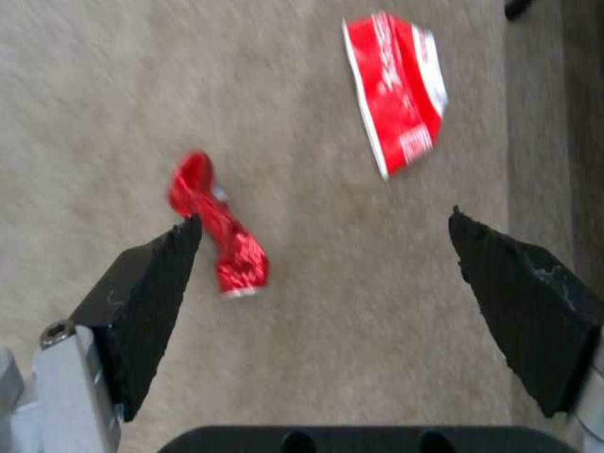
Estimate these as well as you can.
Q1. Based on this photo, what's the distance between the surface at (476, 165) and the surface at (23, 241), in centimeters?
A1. 54.3

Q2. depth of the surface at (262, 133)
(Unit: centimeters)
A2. 36.4

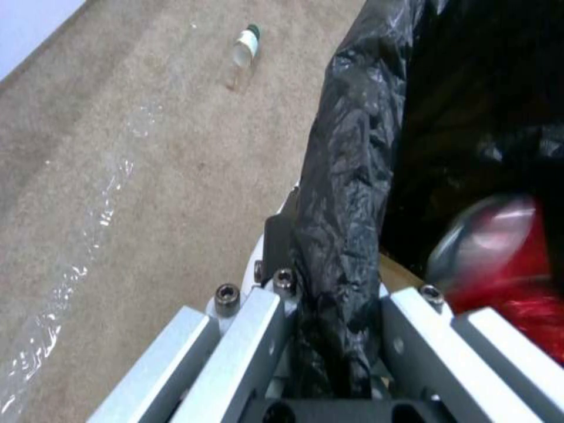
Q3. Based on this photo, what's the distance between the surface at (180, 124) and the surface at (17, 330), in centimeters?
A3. 37.9

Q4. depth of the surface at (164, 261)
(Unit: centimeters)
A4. 49.0

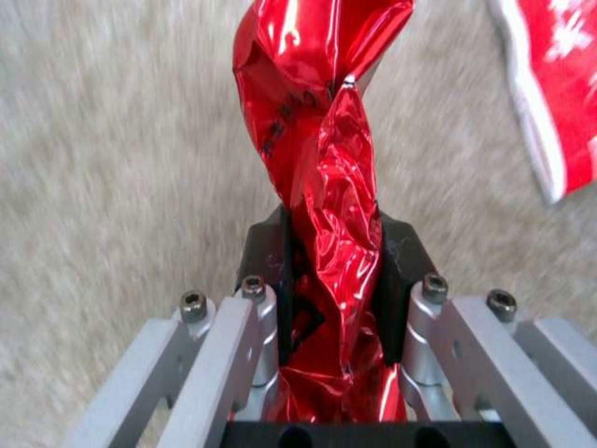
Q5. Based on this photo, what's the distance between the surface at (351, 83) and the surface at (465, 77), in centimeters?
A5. 18.7

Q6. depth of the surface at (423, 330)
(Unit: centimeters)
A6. 8.7

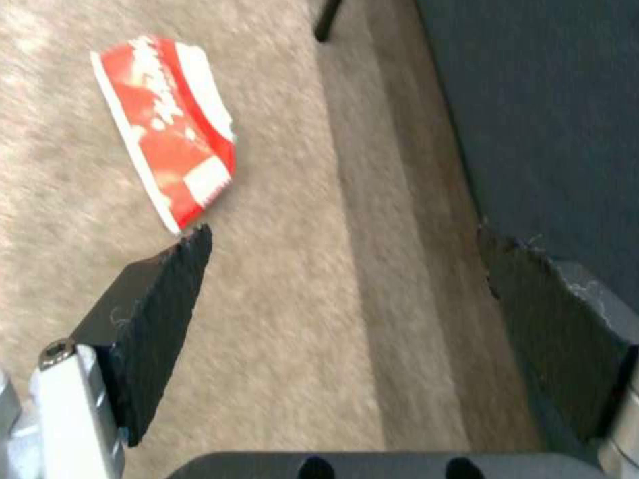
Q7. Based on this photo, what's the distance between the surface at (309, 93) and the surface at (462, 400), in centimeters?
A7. 37.7

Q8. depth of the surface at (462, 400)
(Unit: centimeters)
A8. 42.7

